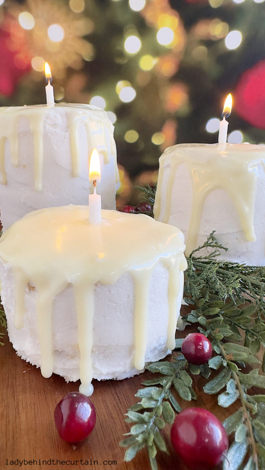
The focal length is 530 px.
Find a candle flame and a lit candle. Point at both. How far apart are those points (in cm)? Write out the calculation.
Candle flame: pixel (95, 165), depth: about 24.6 cm
Lit candle: pixel (95, 196), depth: about 24.4 cm
Gap in the image plane: about 1.4 cm
Depth gap = 24.6 - 24.4 = 0.2 cm
Total distance = sqrt(gap in the image plane^2 + depth gap^2) = sqrt(1.4^2 + 0.2^2) = 1.4 cm
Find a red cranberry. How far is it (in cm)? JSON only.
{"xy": [74, 417], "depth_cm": 20.2}
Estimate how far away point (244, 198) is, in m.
0.297
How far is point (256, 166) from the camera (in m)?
0.297
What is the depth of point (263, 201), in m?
0.302
